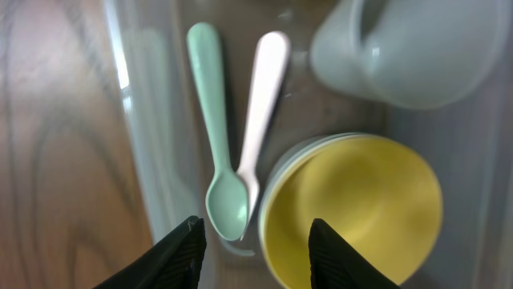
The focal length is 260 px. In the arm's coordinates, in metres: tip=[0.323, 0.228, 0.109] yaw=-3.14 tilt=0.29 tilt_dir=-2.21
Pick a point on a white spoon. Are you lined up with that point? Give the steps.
White spoon: at (262, 96)
Going straight down, the gripper lands at: (229, 160)
Offset right in the picture ≈ 0.025 m
Offset up in the picture ≈ 0.049 m
Picture right, in the arm's axes = (cos(yaw), sin(yaw)) = (cos(-3.14), sin(-3.14)) = (-1.000, -0.002)
Picture up, in the arm's axes = (-sin(yaw), cos(yaw)) = (0.002, -1.000)
Move = offset right · picture right + offset up · picture up = 0.025 · (-1.000, -0.002) + 0.049 · (0.002, -1.000) = (-0.025, -0.049) m
New position = tip + move = (0.323, 0.228) + (-0.025, -0.049) = (0.298, 0.179) m
Distance to move = √((-0.025)² + (-0.049)²) = 0.055 m
Lined up (within 0.02 m)? 0.055 ≥ 0.02, so no
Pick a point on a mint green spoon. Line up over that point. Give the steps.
Mint green spoon: at (215, 128)
Going straight down, the gripper lands at: (229, 160)
Offset right in the picture ≈ -0.011 m
Offset up in the picture ≈ 0.025 m
Picture right, in the arm's axes = (cos(yaw), sin(yaw)) = (cos(-3.14), sin(-3.14)) = (-1.000, -0.002)
Picture up, in the arm's axes = (-sin(yaw), cos(yaw)) = (0.002, -1.000)
Move = offset right · picture right + offset up · picture up = -0.011 · (-1.000, -0.002) + 0.025 · (0.002, -1.000) = (0.011, -0.025) m
New position = tip + move = (0.323, 0.228) + (0.011, -0.025) = (0.334, 0.203) m
Distance to move = √(0.011² + (-0.025)²) = 0.027 m
Lined up before moving (within 0.02 m)? 0.027 ≥ 0.02, so no
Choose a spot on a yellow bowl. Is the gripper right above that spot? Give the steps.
Yellow bowl: at (361, 209)
Going straight down, the gripper lands at: (229, 160)
Offset right in the picture ≈ 0.106 m
Offset up in the picture ≈ -0.041 m
Picture right, in the arm's axes = (cos(yaw), sin(yaw)) = (cos(-3.14), sin(-3.14)) = (-1.000, -0.002)
Picture up, in the arm's axes = (-sin(yaw), cos(yaw)) = (0.002, -1.000)
Move = offset right · picture right + offset up · picture up = 0.106 · (-1.000, -0.002) + (-0.041) · (0.002, -1.000) = (-0.106, 0.041) m
New position = tip + move = (0.323, 0.228) + (-0.106, 0.041) = (0.217, 0.269) m
Distance to move = √((-0.106)² + 0.041²) = 0.114 m
Lined up (within 0.02 m)? 0.114 ≥ 0.02, so no
